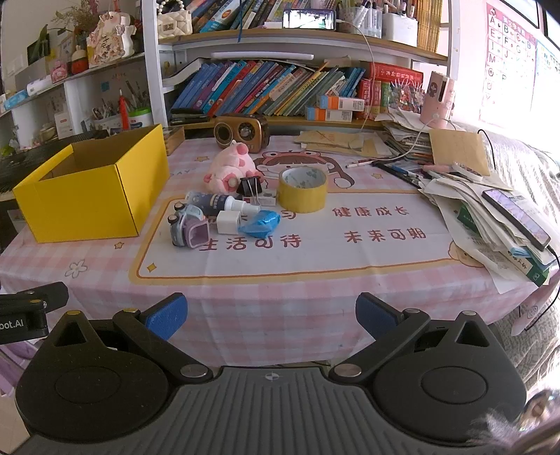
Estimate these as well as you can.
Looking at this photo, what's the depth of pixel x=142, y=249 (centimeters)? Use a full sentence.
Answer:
From where the picture was taken, pixel x=142, y=249 is about 32.8 centimeters away.
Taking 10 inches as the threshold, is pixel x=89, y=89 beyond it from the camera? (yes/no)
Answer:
yes
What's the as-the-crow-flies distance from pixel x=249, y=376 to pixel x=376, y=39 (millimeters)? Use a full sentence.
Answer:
The distance of pixel x=249, y=376 from pixel x=376, y=39 is about 815 millimeters.
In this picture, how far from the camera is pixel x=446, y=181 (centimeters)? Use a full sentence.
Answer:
Measured from the camera, pixel x=446, y=181 is 39.9 centimeters away.
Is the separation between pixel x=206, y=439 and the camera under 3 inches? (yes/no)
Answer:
yes
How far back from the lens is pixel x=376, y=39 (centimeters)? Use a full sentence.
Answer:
Pixel x=376, y=39 is at a depth of 54.2 centimeters.
